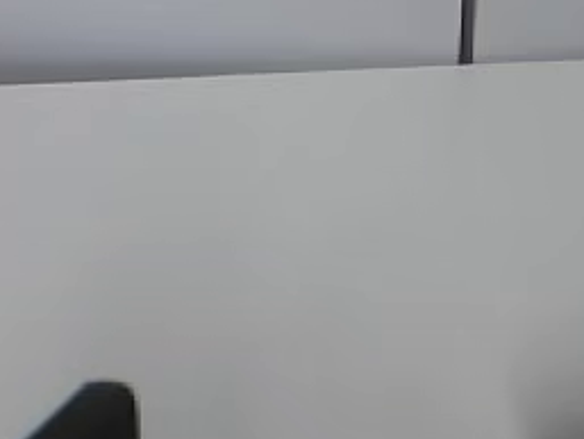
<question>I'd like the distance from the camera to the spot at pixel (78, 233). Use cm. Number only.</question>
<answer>53.5</answer>
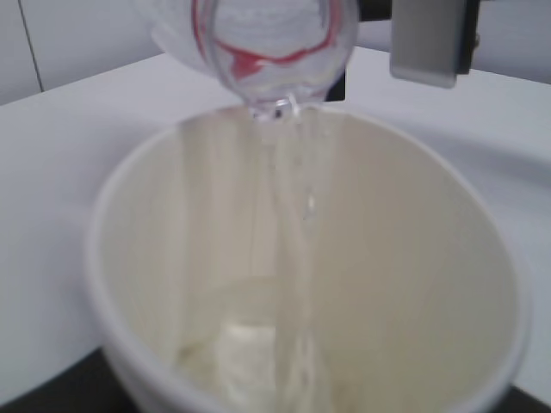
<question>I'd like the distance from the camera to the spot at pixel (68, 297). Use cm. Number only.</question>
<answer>20.5</answer>
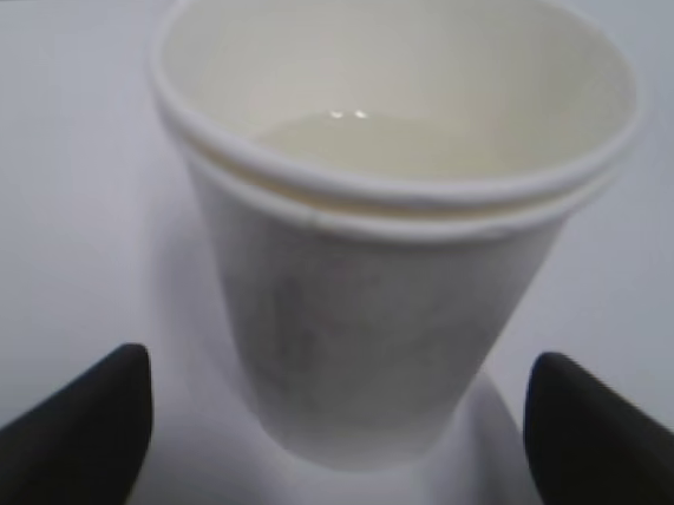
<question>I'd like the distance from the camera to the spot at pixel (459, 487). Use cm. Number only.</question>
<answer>12.4</answer>
